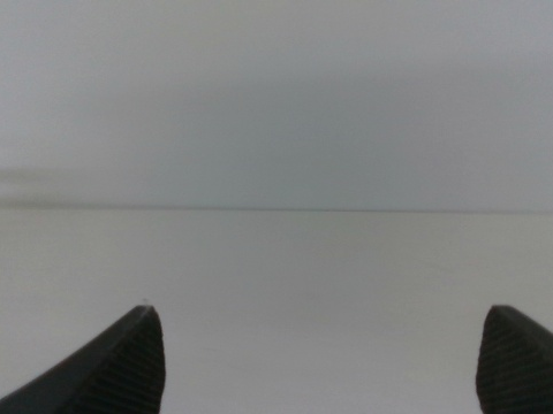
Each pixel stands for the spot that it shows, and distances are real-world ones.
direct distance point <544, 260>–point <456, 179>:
0.123 meters
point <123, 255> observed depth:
0.633 meters
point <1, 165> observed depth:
0.750 meters
